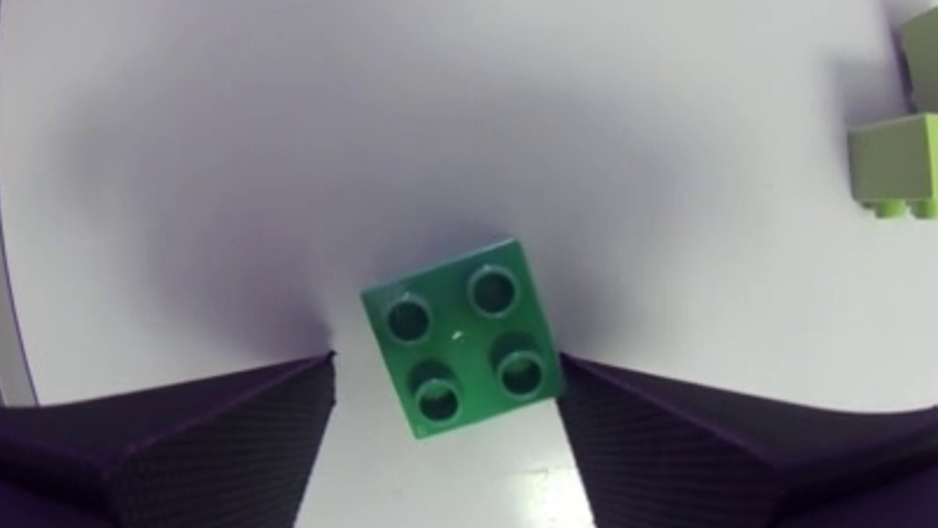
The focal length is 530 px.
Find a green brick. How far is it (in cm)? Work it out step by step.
Pixel: (460, 328)
Endpoints: (388, 366), (541, 315)
Size in the image = √((541 − 388)² + (366 − 315)²) = 161 px
Real size ≈ 3.1 cm
Distance = focal length × real size / size in the image = 530 × 3.1 / 161 = 10.2 cm
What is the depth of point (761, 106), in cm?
11.2
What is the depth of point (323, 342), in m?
0.12
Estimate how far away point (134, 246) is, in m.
0.12
